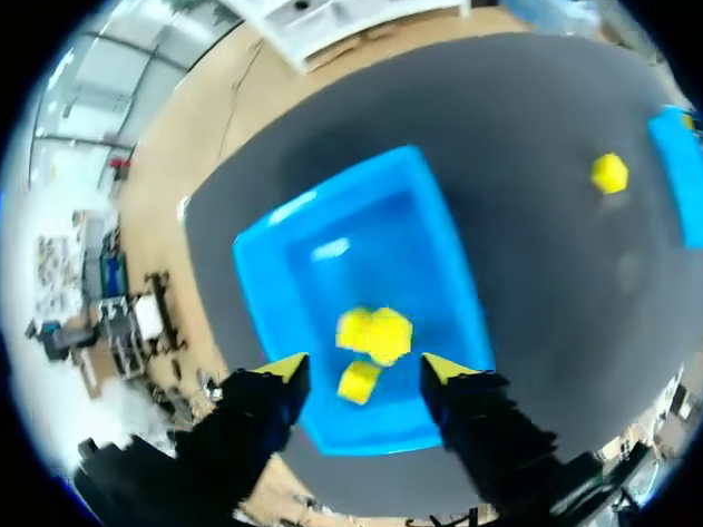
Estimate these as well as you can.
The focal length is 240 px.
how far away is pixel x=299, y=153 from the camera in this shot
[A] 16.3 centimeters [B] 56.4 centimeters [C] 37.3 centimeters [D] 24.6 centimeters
D

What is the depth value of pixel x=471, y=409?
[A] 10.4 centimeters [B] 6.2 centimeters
B

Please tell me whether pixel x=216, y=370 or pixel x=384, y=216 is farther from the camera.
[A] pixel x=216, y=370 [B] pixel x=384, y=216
A

